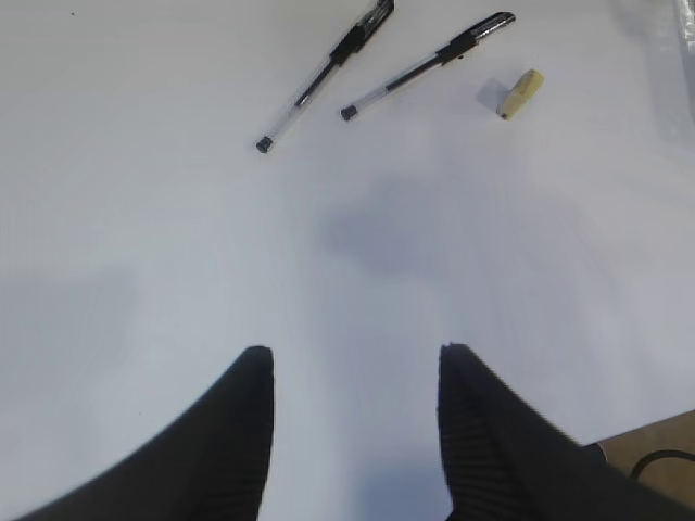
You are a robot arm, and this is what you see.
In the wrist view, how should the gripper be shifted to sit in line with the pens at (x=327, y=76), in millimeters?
left 19 millimetres; up 47 millimetres
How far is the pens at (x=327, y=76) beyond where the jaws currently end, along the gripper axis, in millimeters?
285 millimetres
